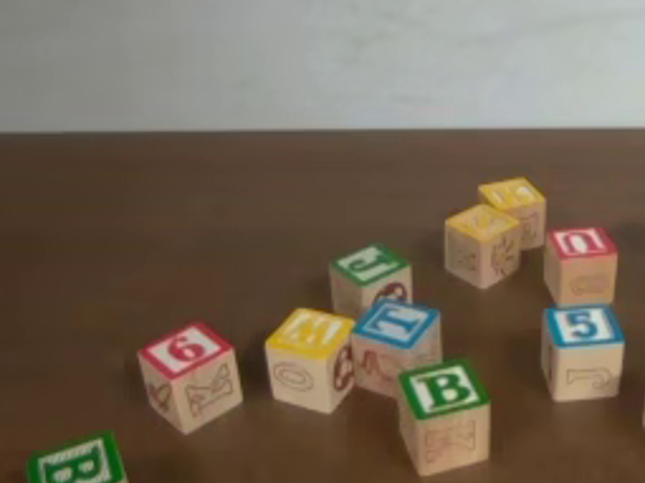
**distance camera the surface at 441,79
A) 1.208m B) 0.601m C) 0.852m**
B) 0.601m

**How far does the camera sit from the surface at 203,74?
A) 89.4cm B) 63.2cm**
B) 63.2cm

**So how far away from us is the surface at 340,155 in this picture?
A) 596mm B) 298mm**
A) 596mm

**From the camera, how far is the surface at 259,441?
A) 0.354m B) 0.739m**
A) 0.354m

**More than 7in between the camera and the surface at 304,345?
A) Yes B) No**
A) Yes

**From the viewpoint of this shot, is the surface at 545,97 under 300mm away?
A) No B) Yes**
A) No

